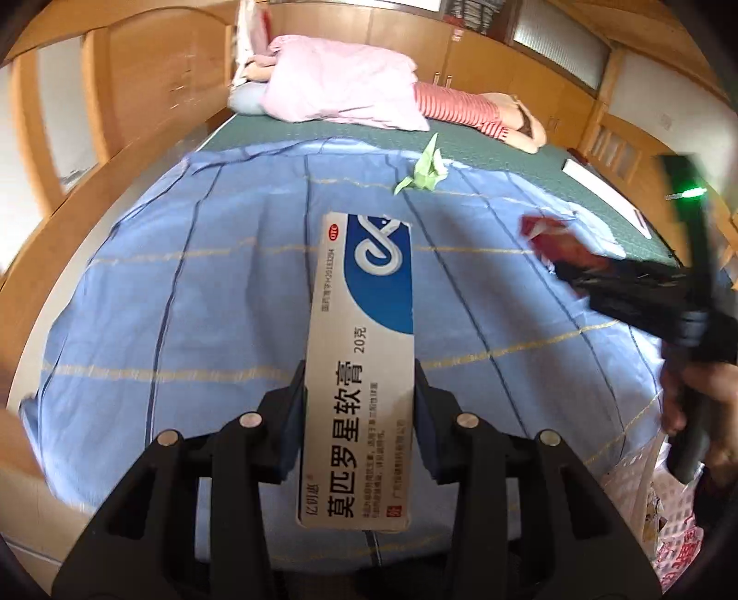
**The white-and-blue ointment box located at <360, 369> is how far from the camera?
(1) 10.2 cm
(2) 48.8 cm
(3) 22.3 cm**
1

**If I'm looking through this camera, how far away is the spot at <264, 193>?
(1) 84.0 cm
(2) 39.1 cm
(3) 57.3 cm**
2

**How far does the camera sit from the spot at <450, 326>?
(1) 27.9 cm
(2) 44.0 cm**
1

